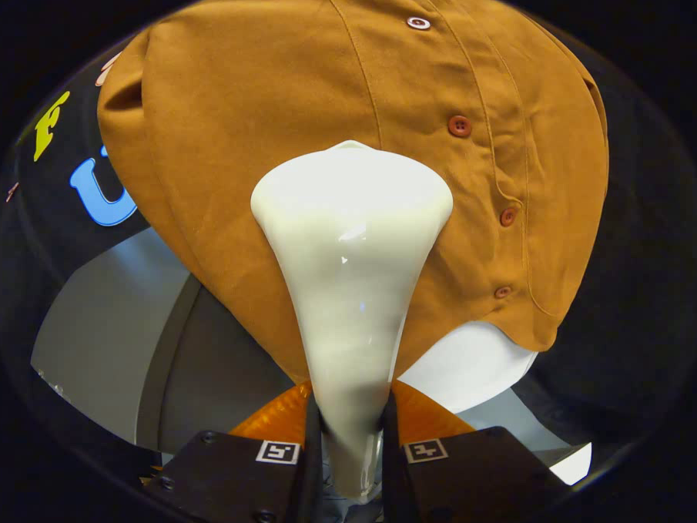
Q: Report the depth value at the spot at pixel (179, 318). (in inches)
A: Its depth is about 5.4 in.
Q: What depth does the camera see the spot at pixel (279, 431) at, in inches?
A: The camera is 3.0 in from the spot at pixel (279, 431).
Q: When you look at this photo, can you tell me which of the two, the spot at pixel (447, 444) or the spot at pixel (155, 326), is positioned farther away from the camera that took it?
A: The spot at pixel (155, 326) is further.
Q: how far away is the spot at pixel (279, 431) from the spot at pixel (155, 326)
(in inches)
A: Approximately 4.5 in.
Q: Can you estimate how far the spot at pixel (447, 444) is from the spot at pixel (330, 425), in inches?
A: I get 2.4 in.
